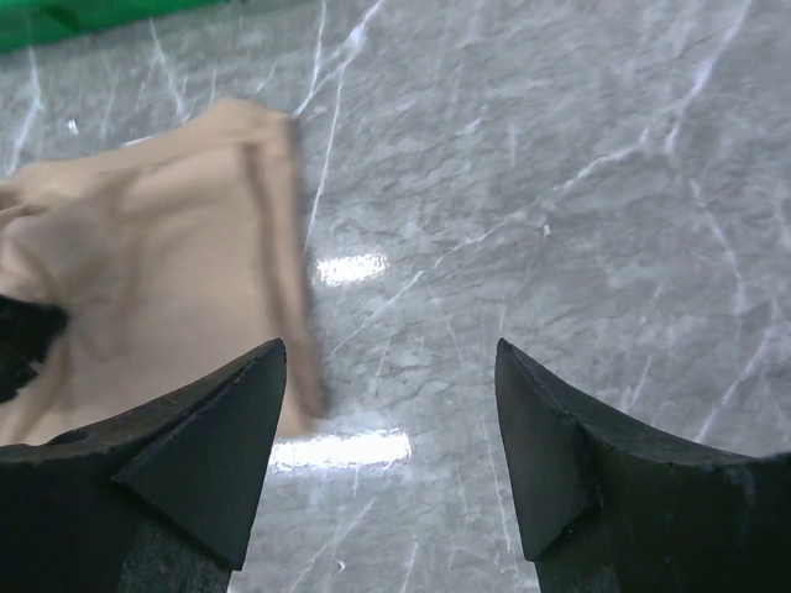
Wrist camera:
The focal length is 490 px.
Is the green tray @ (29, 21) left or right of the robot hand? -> left
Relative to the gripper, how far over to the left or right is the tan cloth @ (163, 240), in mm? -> left 175
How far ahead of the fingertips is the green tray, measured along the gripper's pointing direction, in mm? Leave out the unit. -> 287
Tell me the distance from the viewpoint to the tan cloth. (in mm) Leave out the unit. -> 358
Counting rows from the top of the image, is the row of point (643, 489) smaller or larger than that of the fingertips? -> larger
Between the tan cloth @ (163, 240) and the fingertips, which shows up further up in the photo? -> the tan cloth @ (163, 240)
